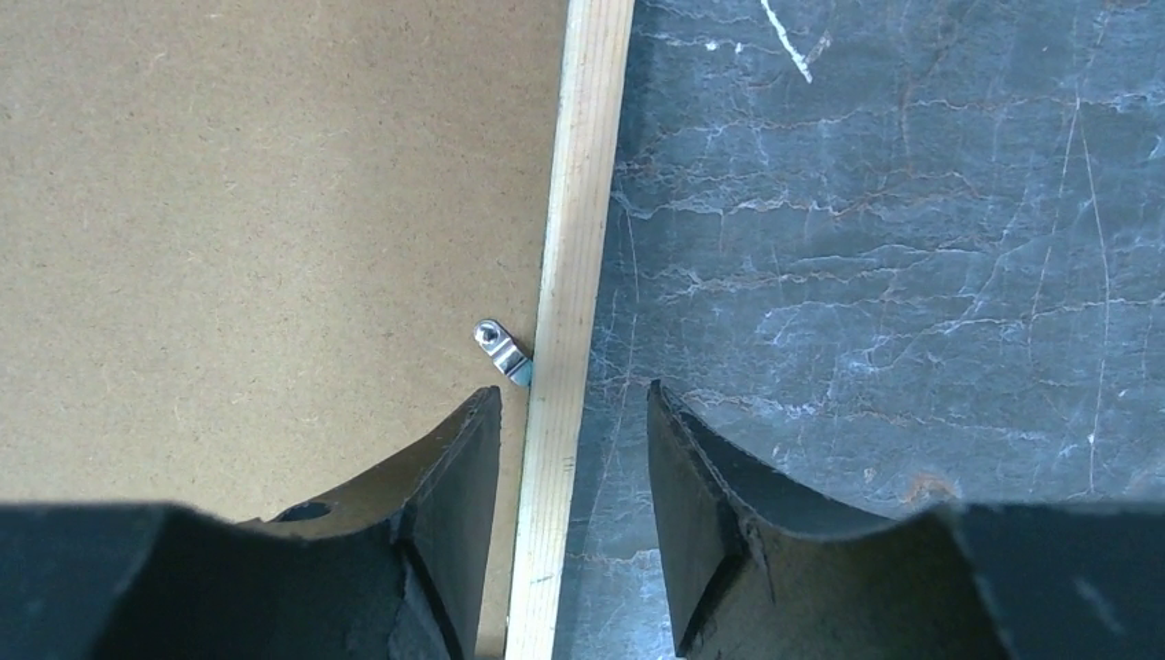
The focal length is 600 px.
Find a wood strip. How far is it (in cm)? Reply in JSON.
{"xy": [588, 95], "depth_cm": 14.0}
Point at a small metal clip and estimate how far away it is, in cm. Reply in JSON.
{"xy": [491, 336], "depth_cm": 16.0}
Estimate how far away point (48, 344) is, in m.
0.16
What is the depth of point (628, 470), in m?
0.19
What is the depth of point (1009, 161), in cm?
16.3
